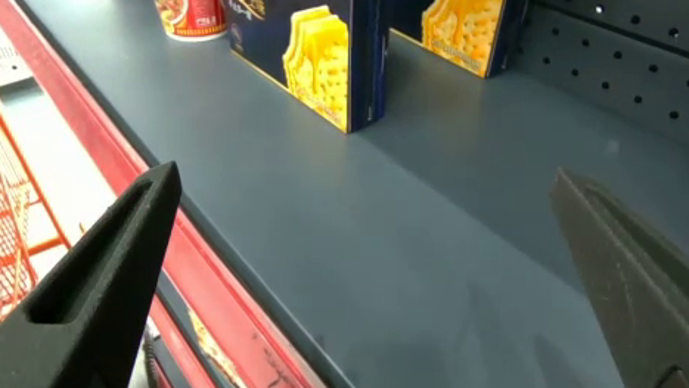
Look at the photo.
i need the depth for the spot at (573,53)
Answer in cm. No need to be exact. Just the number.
40
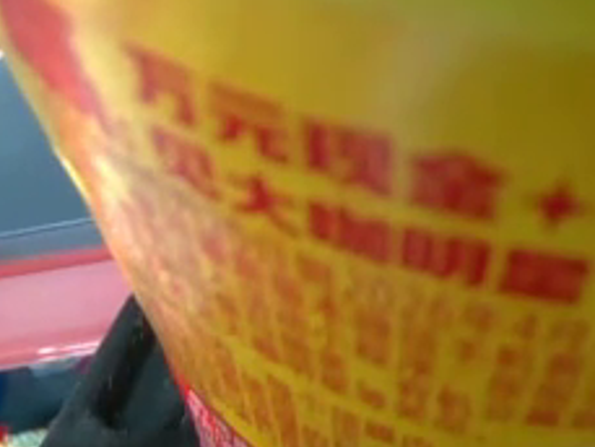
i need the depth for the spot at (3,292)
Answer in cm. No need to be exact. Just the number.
29
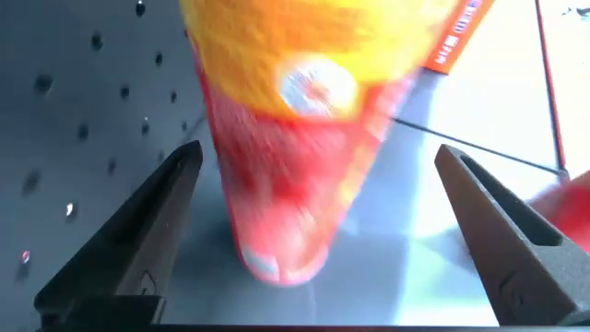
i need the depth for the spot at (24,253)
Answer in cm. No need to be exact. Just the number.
11
